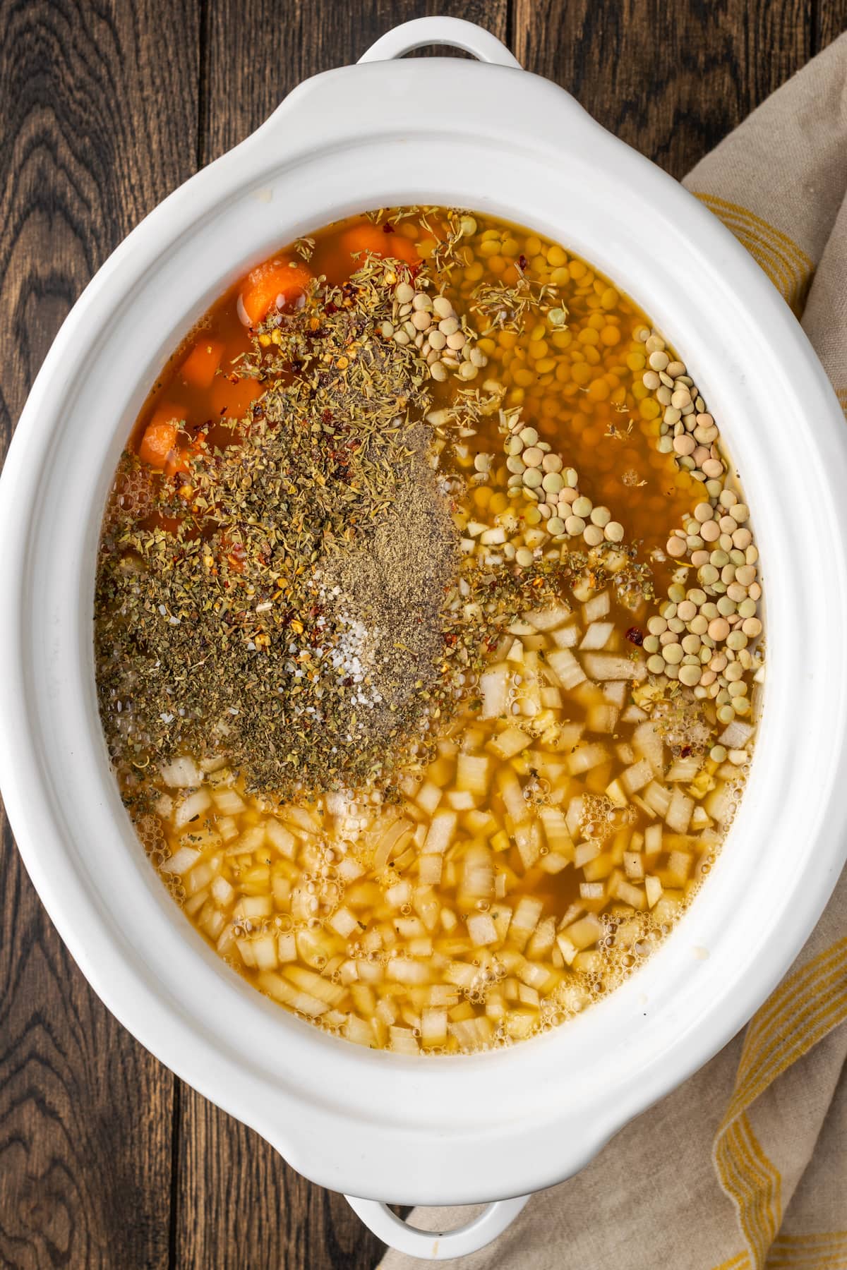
> what is distance of the golden broth @ (549, 692) to the camera
0.401 m.
> Give me the depth of pixel (647, 209).
0.375 m.
> Please report the distance between the lens and pixel (8, 607).
0.375 m.
> How far does the crock pot handle @ (441, 36) lie from the point of view of this shot?
0.388 m.
> depth of pixel (176, 454)
0.390 m.
